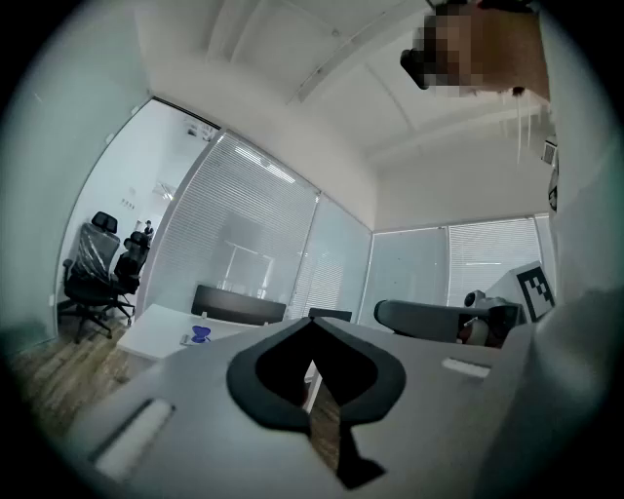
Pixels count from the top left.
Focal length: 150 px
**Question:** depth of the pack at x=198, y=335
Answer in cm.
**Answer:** 63.7 centimetres

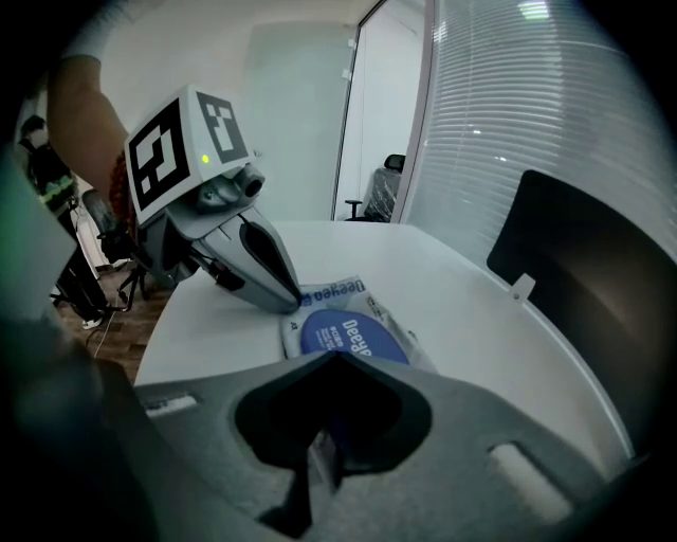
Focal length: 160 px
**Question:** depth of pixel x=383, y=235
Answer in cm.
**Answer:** 39.7 centimetres

